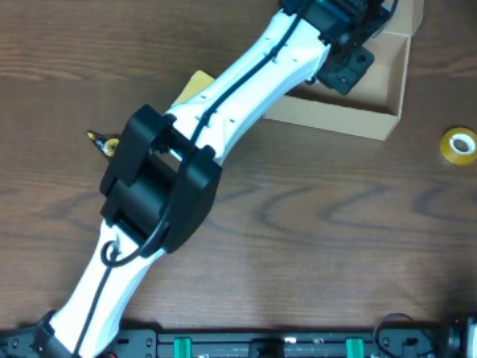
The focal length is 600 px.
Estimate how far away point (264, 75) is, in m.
0.556
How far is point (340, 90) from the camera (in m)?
0.774
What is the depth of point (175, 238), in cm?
53.4
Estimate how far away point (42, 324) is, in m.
0.706
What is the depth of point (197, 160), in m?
0.504
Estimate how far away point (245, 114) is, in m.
0.538
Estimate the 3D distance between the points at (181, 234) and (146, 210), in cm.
3.9
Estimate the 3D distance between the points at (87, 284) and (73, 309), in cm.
4.8
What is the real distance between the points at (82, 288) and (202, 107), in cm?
24.8
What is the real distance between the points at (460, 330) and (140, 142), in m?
0.451
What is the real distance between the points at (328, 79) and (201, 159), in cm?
32.2
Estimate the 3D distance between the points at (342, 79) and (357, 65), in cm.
2.6
